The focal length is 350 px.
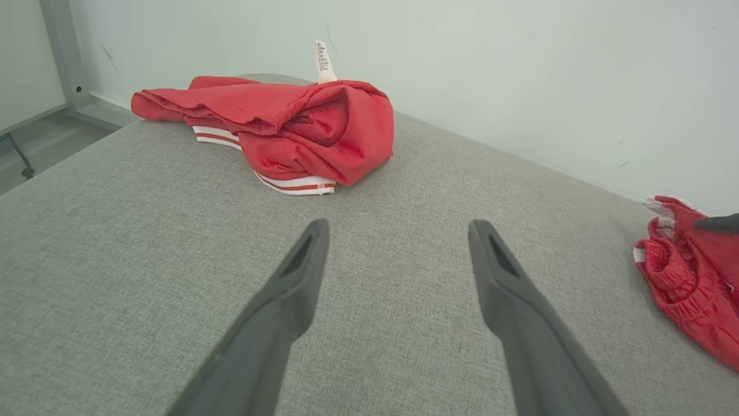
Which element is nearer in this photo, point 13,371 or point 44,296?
point 13,371

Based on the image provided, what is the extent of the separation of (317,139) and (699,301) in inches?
12.49

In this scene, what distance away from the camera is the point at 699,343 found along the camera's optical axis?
0.244 meters

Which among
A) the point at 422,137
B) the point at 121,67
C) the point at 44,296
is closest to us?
the point at 44,296

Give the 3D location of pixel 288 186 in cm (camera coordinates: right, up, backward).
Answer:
(-6.2, 1.7, -27.3)

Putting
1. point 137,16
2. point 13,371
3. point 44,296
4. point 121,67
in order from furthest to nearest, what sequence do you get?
point 121,67 → point 137,16 → point 44,296 → point 13,371

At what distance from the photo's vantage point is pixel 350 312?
21.6 cm

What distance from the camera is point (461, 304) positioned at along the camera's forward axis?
9.21 inches

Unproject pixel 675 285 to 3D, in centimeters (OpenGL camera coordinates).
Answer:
(23.8, -6.1, -25.4)

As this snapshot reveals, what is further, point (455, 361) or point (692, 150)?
point (692, 150)

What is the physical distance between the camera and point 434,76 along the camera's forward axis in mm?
579

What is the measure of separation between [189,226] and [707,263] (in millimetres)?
402

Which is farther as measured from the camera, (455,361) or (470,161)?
(470,161)

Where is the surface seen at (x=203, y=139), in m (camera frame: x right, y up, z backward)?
(-0.145, 0.060, -0.313)

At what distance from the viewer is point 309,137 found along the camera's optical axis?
10.51 inches

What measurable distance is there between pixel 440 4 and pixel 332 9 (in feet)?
0.575

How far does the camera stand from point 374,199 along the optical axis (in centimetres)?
29.3

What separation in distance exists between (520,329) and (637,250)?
33.1 cm

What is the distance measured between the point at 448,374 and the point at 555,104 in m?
0.516

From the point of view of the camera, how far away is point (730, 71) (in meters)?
0.459

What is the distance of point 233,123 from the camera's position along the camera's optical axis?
10.64 inches

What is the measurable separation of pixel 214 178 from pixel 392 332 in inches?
7.05

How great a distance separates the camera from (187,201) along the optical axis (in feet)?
0.844
